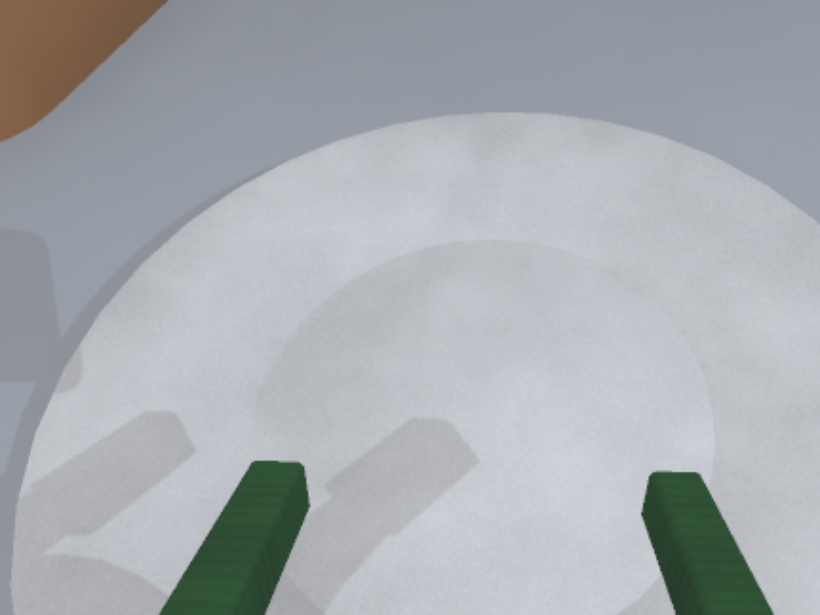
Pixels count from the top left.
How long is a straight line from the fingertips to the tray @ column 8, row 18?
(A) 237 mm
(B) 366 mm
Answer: A
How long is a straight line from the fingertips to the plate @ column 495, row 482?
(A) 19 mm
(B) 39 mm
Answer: B
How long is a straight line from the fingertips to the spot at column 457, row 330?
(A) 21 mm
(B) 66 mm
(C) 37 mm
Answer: B
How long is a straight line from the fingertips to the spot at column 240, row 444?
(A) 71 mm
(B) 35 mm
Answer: A
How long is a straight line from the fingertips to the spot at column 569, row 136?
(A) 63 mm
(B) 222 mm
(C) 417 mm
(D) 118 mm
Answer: D
